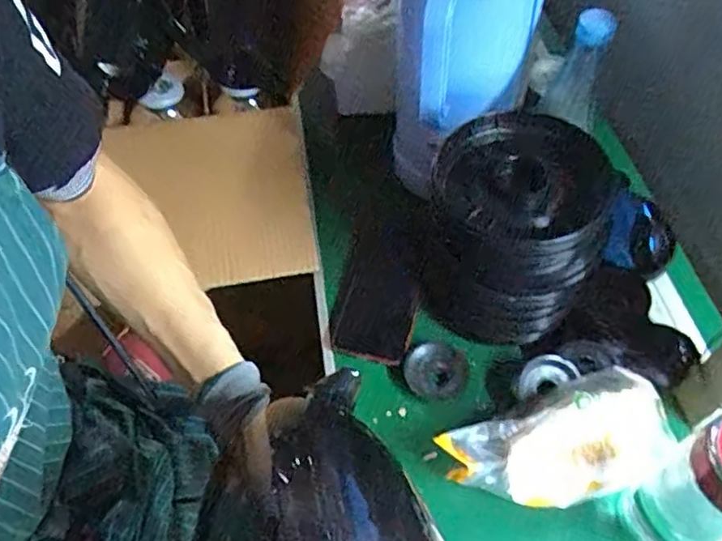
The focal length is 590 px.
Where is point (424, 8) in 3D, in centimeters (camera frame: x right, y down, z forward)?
(5.6, -23.3, 52.7)

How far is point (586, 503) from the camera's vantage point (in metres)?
0.51

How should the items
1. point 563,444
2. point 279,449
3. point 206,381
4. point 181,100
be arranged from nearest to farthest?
point 279,449, point 206,381, point 563,444, point 181,100

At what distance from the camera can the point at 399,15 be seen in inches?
22.66

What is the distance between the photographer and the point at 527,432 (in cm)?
48.3

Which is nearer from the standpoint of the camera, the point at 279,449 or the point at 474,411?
the point at 279,449

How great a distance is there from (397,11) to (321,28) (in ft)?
0.37

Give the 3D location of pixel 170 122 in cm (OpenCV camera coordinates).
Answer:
(-23.7, -18.4, 73.9)

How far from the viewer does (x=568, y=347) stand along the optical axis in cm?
54.9

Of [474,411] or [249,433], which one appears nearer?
[249,433]

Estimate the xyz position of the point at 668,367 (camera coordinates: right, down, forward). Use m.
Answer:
(0.301, 0.095, 0.580)

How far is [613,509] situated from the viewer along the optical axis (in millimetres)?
507

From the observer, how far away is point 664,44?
628mm

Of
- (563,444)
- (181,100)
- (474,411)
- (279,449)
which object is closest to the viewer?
(279,449)

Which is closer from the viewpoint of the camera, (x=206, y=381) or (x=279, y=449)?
(x=279, y=449)

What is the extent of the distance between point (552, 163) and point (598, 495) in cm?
28.3

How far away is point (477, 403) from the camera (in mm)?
551

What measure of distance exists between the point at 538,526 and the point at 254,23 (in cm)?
62.0

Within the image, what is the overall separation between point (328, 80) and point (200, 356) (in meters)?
0.38

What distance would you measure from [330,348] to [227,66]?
37.9 cm

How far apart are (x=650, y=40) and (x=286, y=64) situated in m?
0.40

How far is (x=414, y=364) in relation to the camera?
56.9 cm

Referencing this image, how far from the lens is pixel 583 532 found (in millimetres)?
501
